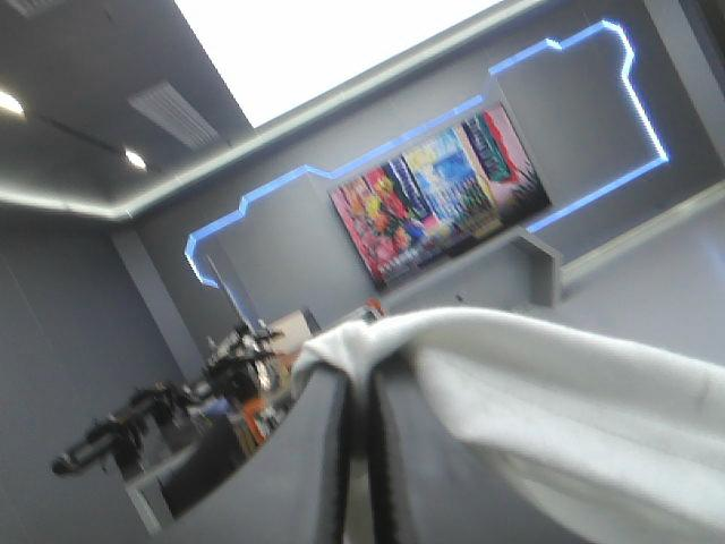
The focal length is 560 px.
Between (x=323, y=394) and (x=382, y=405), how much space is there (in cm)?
1.0

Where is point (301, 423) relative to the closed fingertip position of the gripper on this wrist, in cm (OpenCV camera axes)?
(-1.0, -0.4, -3.4)

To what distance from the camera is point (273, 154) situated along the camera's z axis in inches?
109.73

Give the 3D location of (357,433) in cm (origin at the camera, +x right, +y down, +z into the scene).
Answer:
(0.0, 3.6, 10.5)

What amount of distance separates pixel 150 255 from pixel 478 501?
298.0 centimetres

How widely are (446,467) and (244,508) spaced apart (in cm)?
2.7

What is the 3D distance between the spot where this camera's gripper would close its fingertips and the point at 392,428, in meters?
0.04

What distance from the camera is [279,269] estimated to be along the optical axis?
2.76 meters

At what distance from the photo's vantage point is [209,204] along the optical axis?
2.82m

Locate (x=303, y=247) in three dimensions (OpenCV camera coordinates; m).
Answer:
(-0.270, 0.017, 2.757)

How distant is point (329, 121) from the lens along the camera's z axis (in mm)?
2755

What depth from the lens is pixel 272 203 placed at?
2.78m

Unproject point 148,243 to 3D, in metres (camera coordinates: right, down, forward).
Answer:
(-1.057, -0.005, 2.851)

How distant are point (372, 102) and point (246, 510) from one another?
9.078 feet

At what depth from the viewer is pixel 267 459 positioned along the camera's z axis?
77mm

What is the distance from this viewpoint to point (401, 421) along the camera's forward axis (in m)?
0.09

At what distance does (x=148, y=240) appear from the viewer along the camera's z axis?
2.85 m

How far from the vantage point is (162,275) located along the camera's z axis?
2843mm

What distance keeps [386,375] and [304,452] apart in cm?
2.8

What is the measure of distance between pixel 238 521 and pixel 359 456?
48 mm
